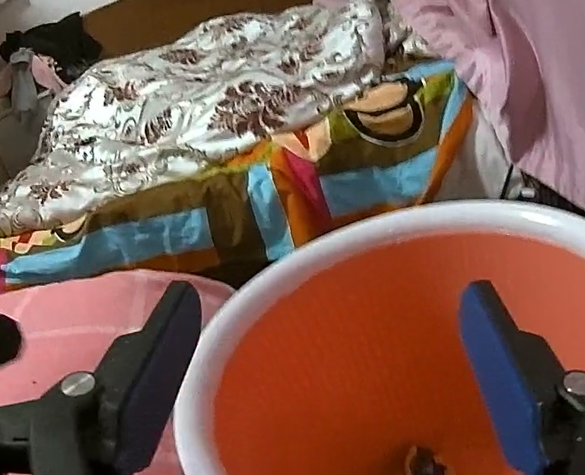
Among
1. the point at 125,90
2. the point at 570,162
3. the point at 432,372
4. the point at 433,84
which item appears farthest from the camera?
the point at 125,90

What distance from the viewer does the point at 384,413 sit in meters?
0.38

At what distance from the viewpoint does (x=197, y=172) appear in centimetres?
78.5

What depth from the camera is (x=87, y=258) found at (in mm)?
668

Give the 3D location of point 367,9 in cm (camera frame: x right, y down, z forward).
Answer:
(17.8, -55.2, 103.0)

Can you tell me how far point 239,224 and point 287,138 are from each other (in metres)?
0.15

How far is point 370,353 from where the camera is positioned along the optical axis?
0.35m

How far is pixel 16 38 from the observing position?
2.00 metres

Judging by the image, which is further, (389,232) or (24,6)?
(24,6)

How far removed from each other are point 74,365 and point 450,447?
34.5cm

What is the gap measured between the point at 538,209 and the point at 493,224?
0.04m

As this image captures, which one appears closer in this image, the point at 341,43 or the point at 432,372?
the point at 432,372

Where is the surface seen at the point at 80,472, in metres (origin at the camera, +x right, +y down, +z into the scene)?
(-0.034, 0.039, 0.063)

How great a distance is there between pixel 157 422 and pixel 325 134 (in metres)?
0.61

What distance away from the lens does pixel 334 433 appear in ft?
1.15

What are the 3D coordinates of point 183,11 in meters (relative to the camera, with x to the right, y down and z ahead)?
(-0.606, -1.196, 2.261)

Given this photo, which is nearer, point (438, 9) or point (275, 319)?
point (275, 319)

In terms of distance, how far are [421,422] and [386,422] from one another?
0.04 metres

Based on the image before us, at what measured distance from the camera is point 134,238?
0.68m

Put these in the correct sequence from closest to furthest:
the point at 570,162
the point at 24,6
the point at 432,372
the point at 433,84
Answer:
the point at 432,372, the point at 570,162, the point at 433,84, the point at 24,6

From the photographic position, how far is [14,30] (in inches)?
84.69

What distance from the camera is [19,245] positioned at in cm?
73.3

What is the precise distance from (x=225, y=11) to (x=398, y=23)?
63.02 inches
